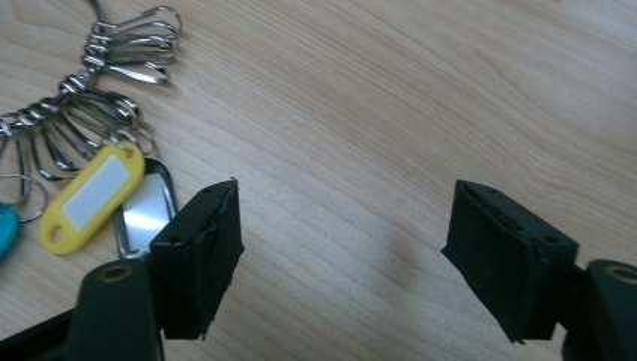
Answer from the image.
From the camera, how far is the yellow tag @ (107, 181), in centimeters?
12.2 centimeters

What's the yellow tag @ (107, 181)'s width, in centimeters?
2.0 centimeters

